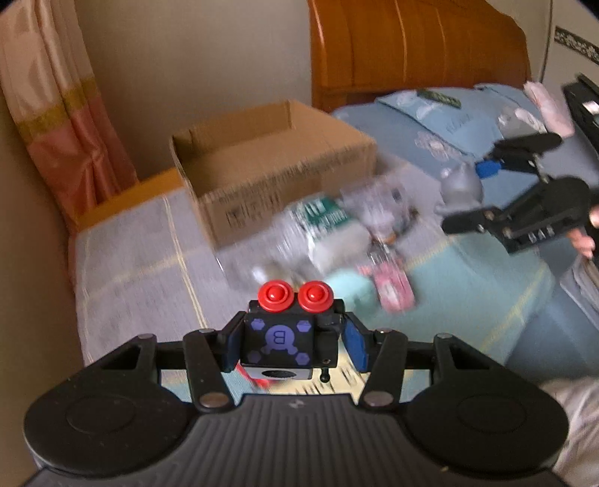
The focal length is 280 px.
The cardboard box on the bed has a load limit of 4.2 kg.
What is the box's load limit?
The box's load limit is 4.2 kg.
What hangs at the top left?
A pink curtain
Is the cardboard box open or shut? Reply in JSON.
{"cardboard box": "open"}
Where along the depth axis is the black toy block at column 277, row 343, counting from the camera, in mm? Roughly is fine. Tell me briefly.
Approximately 129 millimeters.
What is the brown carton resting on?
The bed
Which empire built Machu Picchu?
Machu Picchu was built by the Inca Empire.
